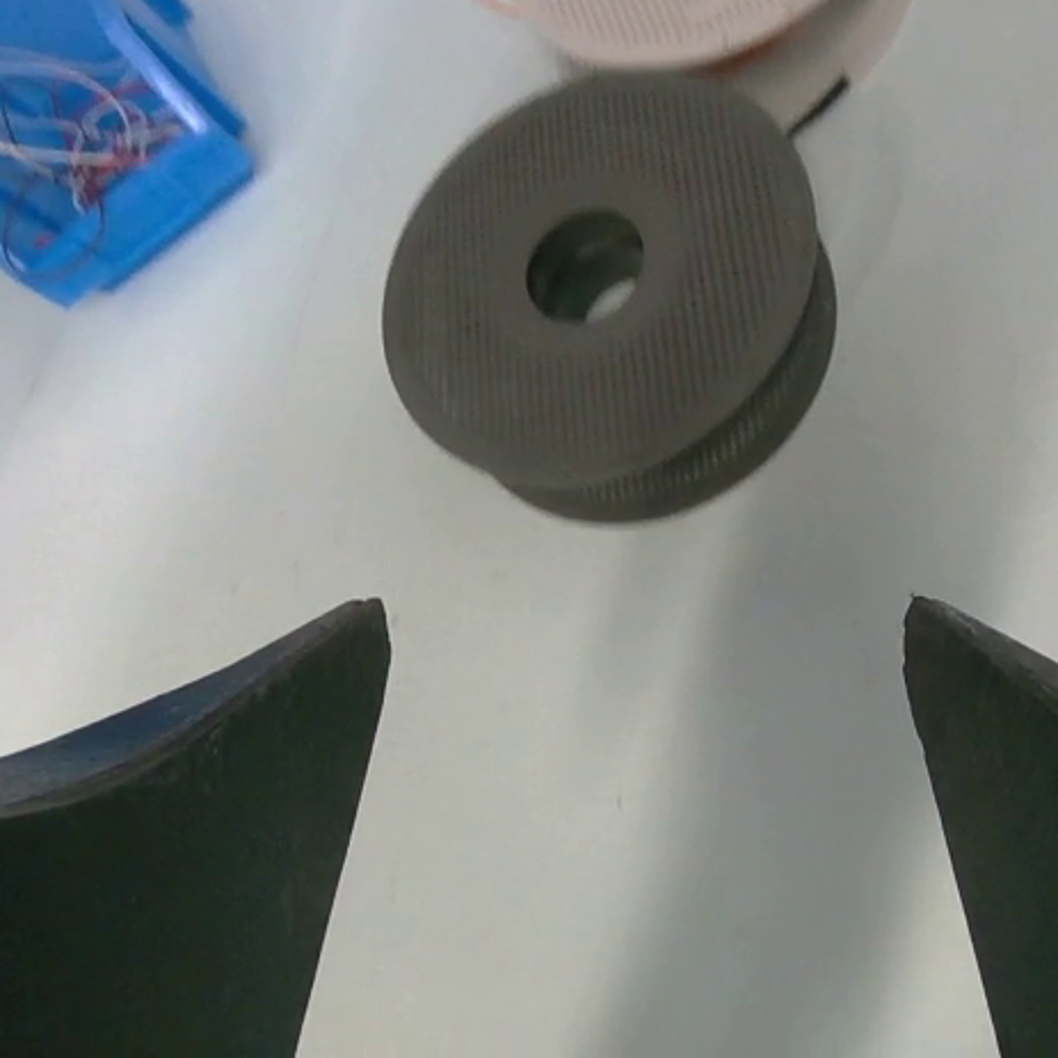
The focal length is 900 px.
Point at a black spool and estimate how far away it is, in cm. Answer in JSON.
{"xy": [647, 348], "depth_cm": 36.1}
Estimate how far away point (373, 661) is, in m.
0.14
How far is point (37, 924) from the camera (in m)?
0.07
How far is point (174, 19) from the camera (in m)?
0.58
